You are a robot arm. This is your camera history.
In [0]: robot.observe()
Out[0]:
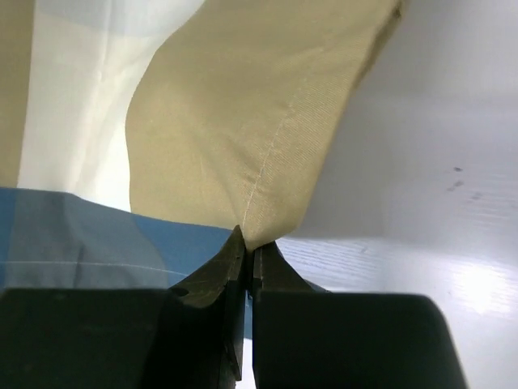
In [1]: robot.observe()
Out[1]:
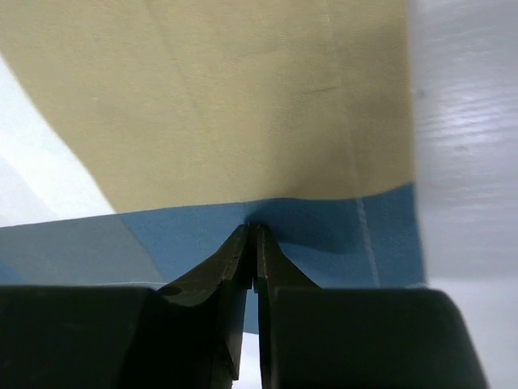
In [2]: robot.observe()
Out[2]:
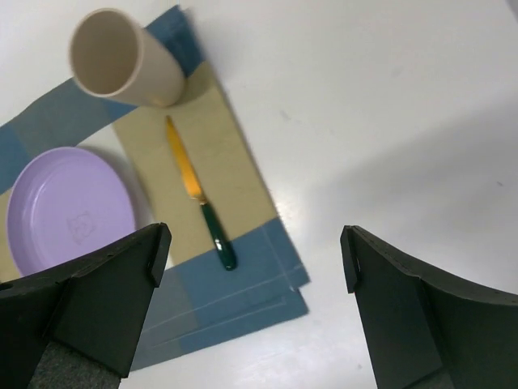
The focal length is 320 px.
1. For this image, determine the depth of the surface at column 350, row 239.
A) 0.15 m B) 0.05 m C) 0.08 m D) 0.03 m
A
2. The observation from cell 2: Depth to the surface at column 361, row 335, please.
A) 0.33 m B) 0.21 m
A
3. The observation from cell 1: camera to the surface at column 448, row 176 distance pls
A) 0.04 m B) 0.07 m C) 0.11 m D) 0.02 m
C
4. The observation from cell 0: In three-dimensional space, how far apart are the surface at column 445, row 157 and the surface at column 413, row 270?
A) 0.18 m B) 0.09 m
B
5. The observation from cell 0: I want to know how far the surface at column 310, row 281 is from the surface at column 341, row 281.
0.03 m.
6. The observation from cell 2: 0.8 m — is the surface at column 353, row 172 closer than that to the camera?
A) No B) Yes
B
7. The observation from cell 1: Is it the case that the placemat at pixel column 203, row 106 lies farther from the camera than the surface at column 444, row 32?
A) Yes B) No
A
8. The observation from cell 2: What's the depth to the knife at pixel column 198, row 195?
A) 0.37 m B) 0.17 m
A
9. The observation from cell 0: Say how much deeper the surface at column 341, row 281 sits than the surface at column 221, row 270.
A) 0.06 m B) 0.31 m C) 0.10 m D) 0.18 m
D
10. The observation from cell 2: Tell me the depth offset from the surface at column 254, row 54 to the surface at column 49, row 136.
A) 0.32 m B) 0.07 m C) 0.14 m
B
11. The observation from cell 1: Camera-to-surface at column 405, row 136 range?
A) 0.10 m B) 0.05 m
A
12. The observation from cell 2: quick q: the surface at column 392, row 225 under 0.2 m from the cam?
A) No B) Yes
A
